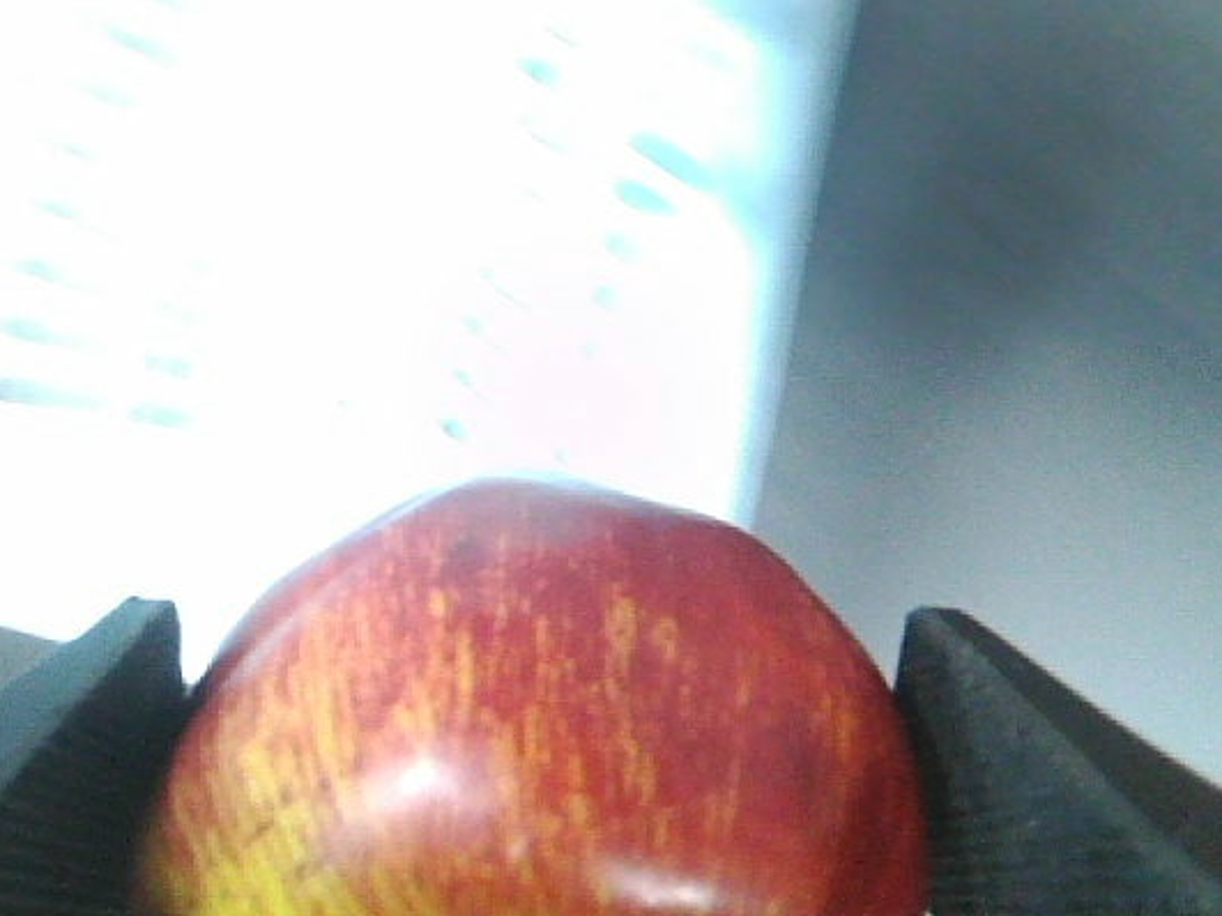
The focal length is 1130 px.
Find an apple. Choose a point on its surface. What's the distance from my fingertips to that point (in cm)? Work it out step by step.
Where the fingertips would meet: pixel (560, 687), depth ~ 12.0 cm
Apple: pixel (546, 737), depth ~ 8.6 cm
Ahead = object depth - fingertip depth = 8.6 - 12.0 = -3.4 cm
Right of the fingertips ~ -0.1 cm
Down from the fingertips ~ -0.5 cm
Straight-line distance = sqrt(ahead**2 + right**2 + down**2) = sqrt((-3.4)**2 + (-0.1)**2 + (-0.5)**2) = 3.4 cm
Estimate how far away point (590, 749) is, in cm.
8.6
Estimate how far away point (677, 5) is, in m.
0.243
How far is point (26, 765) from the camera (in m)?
0.082
